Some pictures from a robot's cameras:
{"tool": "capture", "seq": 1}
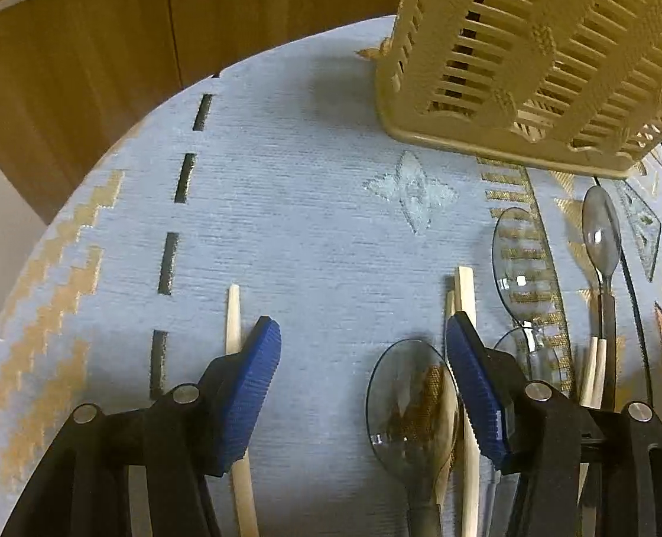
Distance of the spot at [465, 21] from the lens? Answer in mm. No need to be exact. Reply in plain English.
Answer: The range from the camera to the spot at [465, 21] is 105 millimetres.
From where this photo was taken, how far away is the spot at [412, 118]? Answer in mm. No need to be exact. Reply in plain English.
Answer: From the viewpoint of this photo, the spot at [412, 118] is 159 millimetres away.
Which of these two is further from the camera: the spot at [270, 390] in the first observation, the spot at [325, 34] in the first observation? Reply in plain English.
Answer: Between the spot at [270, 390] in the first observation and the spot at [325, 34] in the first observation, the one lying at greater depth is the spot at [325, 34] in the first observation.
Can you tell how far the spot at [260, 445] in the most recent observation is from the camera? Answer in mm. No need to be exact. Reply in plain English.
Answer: The z-distance from the camera to the spot at [260, 445] in the most recent observation is 117 millimetres.
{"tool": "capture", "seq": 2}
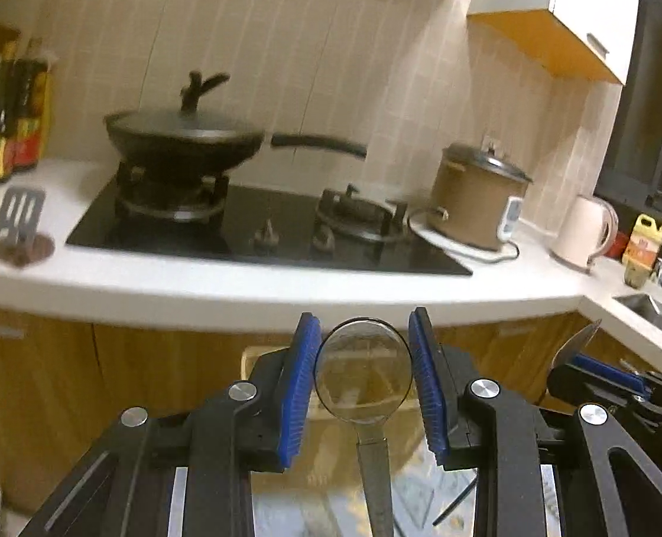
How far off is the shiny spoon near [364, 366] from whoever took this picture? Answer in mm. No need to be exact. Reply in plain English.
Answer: The distance from the camera to the shiny spoon near [364, 366] is 123 millimetres.
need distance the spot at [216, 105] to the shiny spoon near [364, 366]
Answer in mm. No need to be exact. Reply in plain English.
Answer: The spot at [216, 105] and the shiny spoon near [364, 366] sit about 888 millimetres from each other.
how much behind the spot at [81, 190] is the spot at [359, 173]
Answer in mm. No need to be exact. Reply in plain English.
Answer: The difference in camera distance, the spot at [359, 173] minus the spot at [81, 190], is 486 millimetres.
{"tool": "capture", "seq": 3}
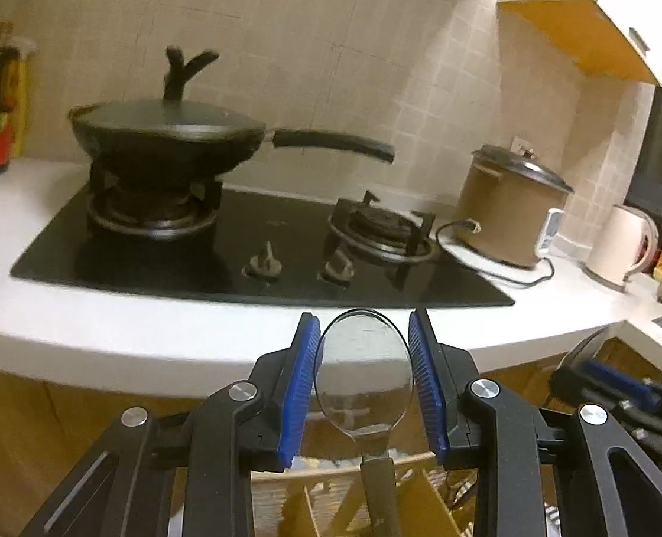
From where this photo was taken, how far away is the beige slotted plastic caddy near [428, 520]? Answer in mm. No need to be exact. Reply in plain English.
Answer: The beige slotted plastic caddy near [428, 520] lies at roughly 206 millimetres from the camera.
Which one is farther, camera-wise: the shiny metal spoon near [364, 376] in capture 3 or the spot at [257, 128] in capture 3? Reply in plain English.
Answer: Out of the shiny metal spoon near [364, 376] in capture 3 and the spot at [257, 128] in capture 3, the one further from the camera is the spot at [257, 128] in capture 3.
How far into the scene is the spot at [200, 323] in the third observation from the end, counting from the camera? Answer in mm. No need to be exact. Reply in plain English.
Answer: The range from the camera to the spot at [200, 323] in the third observation from the end is 130 millimetres.
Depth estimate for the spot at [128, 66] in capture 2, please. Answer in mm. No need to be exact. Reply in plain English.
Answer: The spot at [128, 66] in capture 2 appears at a camera distance of 695 millimetres.
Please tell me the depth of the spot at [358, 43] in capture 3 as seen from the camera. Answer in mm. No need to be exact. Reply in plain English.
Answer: The spot at [358, 43] in capture 3 appears at a camera distance of 739 millimetres.
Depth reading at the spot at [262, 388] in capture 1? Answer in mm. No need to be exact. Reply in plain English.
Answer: The spot at [262, 388] in capture 1 is at a depth of 104 millimetres.
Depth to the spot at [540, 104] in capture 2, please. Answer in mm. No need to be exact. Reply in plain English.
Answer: The estimated depth of the spot at [540, 104] in capture 2 from the camera is 1174 millimetres.
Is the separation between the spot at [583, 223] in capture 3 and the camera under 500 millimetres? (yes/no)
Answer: No.
